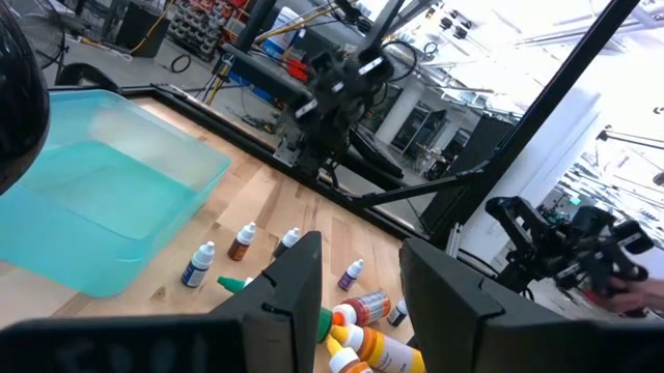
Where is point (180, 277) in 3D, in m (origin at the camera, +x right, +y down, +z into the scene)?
(-0.130, 0.074, 0.281)

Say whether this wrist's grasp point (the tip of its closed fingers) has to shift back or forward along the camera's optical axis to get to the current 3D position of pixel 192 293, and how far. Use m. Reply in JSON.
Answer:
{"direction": "forward", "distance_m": 0.165}

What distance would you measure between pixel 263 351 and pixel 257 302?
2.1 centimetres

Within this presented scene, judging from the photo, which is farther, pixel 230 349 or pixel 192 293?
pixel 192 293

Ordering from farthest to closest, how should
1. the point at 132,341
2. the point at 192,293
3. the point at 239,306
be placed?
the point at 192,293, the point at 239,306, the point at 132,341

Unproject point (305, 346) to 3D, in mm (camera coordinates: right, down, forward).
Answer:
(-7, 35, 76)

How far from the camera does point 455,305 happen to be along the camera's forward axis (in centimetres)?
7.0

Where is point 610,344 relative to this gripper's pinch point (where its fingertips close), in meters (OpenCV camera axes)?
(0.020, -0.002, -0.073)

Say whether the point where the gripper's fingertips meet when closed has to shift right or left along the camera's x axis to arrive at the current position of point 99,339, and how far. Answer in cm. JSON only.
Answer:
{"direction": "left", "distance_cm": 3.5}

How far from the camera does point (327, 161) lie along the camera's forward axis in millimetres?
705

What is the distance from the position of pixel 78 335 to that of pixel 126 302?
244 mm

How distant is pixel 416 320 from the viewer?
92 millimetres

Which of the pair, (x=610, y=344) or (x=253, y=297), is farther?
(x=253, y=297)

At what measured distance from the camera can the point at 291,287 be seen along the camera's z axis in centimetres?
6.9

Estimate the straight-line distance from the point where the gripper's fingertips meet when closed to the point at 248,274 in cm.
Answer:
25.3

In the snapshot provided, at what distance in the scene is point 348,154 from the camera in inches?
28.79

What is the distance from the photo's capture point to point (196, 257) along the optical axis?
10.89 inches

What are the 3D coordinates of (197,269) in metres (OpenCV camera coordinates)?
(-0.114, 0.067, 0.279)

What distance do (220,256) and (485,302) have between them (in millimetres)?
301

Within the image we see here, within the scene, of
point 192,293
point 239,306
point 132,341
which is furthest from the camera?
point 192,293

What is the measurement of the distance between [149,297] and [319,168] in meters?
0.48

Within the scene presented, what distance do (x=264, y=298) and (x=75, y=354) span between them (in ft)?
0.11

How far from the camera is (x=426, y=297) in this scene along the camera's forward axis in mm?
85

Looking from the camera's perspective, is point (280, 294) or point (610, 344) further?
point (280, 294)

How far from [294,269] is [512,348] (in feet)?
0.15

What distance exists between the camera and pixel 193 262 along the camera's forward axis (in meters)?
0.28

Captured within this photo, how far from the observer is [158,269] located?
0.900 feet
